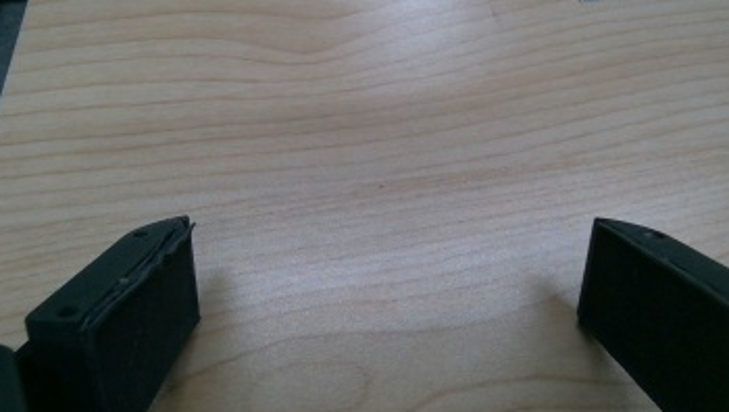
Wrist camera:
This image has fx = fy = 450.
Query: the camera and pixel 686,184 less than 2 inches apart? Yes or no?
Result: no
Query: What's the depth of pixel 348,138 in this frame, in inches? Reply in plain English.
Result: In this image, the depth of pixel 348,138 is roughly 4.9 inches.
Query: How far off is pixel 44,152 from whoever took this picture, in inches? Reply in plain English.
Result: The z-distance from the camera to pixel 44,152 is 4.7 inches.
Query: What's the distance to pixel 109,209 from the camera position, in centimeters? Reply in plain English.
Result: Pixel 109,209 sits 11.2 centimeters from the camera.
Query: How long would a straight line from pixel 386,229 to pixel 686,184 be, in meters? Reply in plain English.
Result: Straight-line distance, pixel 386,229 to pixel 686,184: 0.079 meters.
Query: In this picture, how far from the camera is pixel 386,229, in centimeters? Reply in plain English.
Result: From where the picture was taken, pixel 386,229 is about 11.1 centimeters away.
